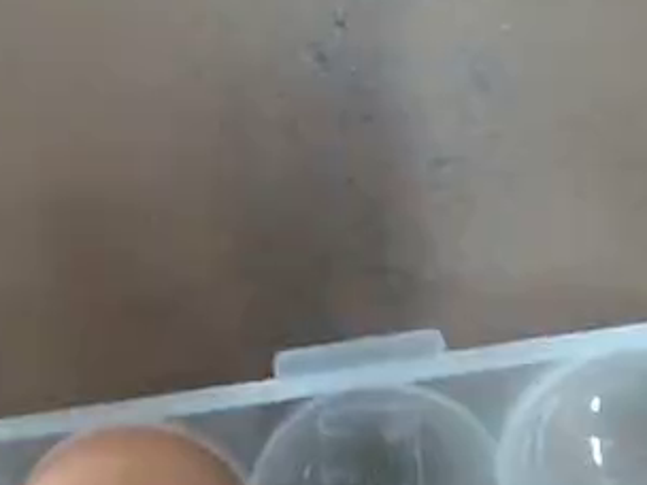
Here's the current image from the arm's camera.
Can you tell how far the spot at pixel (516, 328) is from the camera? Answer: 0.185 meters
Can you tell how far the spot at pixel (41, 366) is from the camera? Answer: 0.180 meters
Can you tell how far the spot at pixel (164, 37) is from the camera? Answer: 0.173 meters
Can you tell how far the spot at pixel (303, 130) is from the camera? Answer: 0.177 meters
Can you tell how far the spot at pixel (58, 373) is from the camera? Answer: 0.180 meters
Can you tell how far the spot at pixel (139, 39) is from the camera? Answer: 0.172 meters
